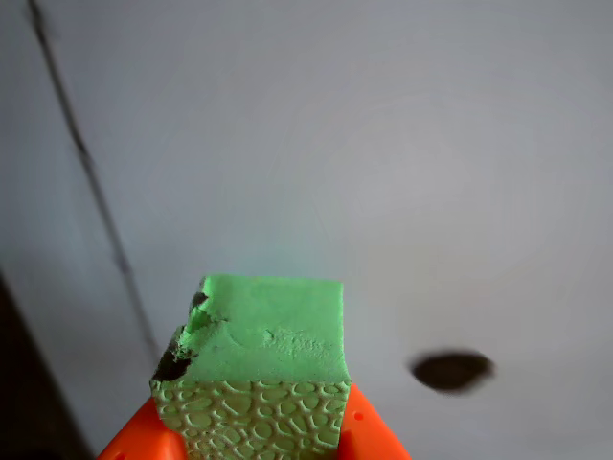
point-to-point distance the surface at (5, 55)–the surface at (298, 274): 16.0 cm
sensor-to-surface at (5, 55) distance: 13.5 cm
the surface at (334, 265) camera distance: 16.9 cm
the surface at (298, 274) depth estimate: 17.1 cm
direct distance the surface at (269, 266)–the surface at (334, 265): 3.3 cm
